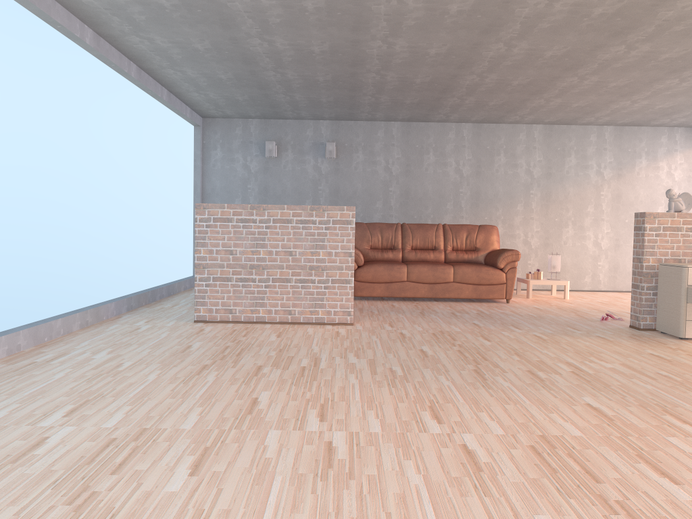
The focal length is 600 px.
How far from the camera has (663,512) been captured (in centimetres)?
182

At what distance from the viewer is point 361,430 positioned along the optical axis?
99.1 inches

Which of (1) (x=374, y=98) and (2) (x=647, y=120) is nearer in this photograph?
(1) (x=374, y=98)

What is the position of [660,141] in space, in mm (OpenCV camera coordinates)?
(4668, -1750, 8893)

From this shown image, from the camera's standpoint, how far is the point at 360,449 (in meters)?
2.30

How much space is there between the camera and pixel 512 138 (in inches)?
350

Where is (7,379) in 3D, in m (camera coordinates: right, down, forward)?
(-1.84, 0.65, 3.25)

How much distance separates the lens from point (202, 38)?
16.9 feet

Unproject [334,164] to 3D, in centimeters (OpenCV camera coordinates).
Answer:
(-18, -141, 890)

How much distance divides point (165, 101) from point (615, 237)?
6624 millimetres

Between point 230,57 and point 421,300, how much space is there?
3.60 metres

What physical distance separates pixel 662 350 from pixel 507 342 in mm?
1116

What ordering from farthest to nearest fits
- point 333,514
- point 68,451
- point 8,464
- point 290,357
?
point 290,357
point 68,451
point 8,464
point 333,514

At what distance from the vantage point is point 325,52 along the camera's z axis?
5490mm

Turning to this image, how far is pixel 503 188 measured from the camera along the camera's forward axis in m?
8.92

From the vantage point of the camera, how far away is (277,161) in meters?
8.89

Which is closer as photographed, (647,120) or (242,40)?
(242,40)

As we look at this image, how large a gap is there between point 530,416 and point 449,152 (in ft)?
21.6

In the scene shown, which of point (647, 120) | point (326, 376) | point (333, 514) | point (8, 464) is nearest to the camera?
point (333, 514)

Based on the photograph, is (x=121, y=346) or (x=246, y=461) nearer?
(x=246, y=461)

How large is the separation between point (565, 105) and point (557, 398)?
216 inches

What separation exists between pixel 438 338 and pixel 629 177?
573 cm

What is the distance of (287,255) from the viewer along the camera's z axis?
5303 mm
